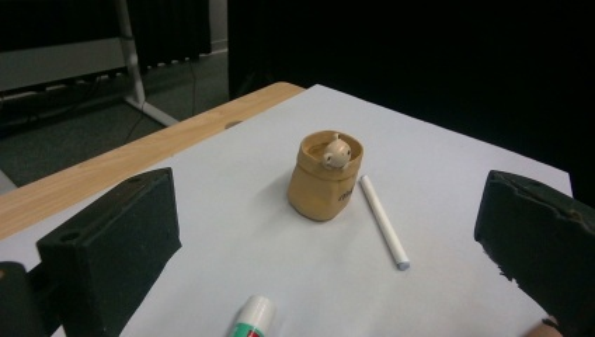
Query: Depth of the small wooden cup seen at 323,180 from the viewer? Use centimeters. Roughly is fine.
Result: ~32 centimeters
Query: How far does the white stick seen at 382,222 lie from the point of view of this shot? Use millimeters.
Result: ~351 millimeters
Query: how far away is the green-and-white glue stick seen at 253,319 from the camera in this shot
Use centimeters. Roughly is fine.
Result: ~23 centimeters
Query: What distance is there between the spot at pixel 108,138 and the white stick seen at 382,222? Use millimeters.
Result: ~1557 millimeters
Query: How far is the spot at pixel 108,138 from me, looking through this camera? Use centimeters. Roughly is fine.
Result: ~150 centimeters
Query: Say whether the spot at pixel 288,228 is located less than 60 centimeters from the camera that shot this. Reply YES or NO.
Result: YES
